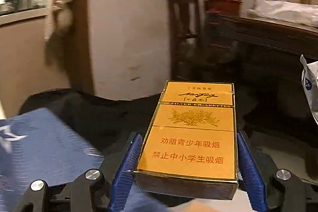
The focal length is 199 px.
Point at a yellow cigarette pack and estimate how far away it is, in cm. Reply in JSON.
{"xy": [194, 132], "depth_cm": 11.3}
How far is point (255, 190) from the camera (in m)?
0.076
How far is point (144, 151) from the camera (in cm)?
10.5
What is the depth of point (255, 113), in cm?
110.5
